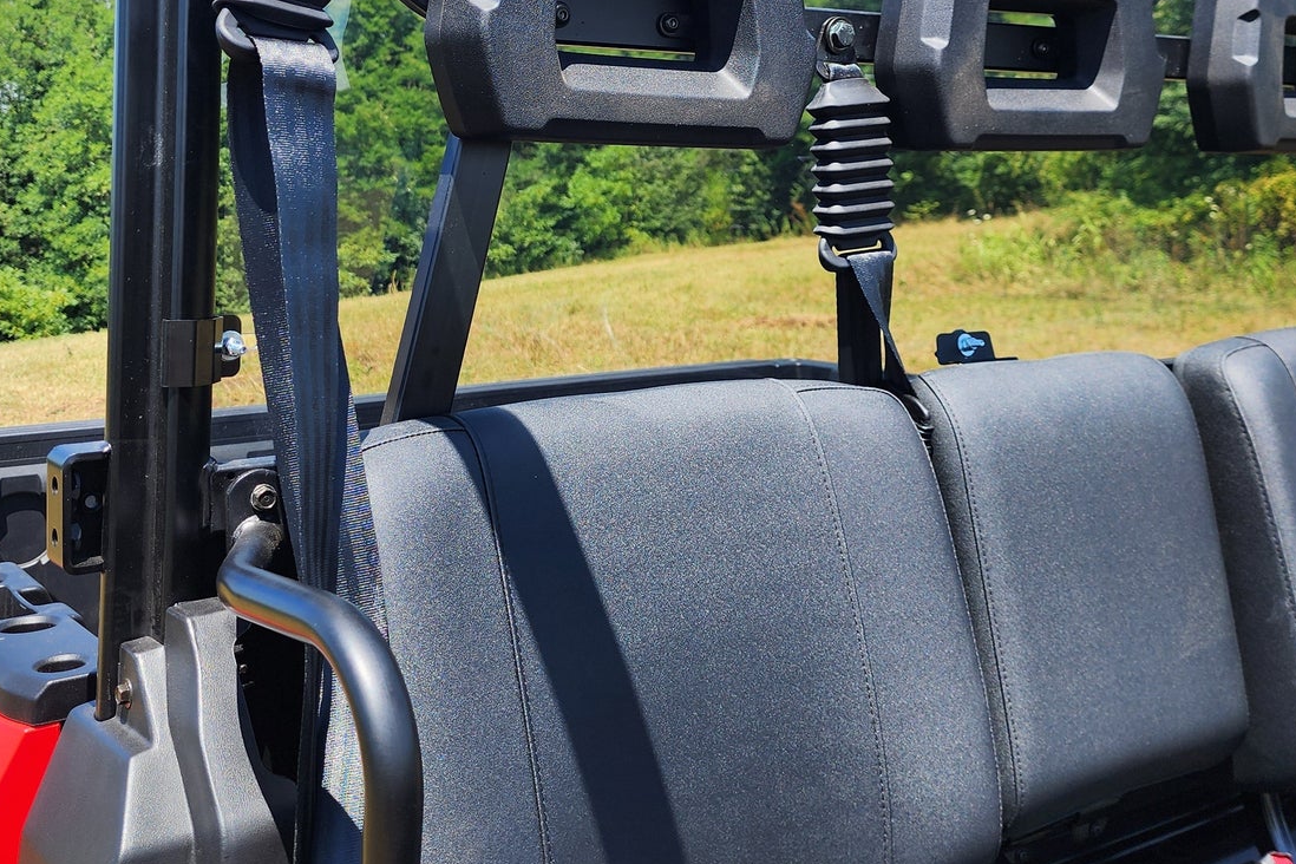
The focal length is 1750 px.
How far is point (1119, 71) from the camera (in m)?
1.775
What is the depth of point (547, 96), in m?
1.339
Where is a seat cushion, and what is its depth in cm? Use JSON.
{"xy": [1086, 574], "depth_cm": 161.5}
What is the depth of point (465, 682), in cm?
122.8
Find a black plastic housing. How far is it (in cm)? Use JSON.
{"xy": [615, 85], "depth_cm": 139.3}
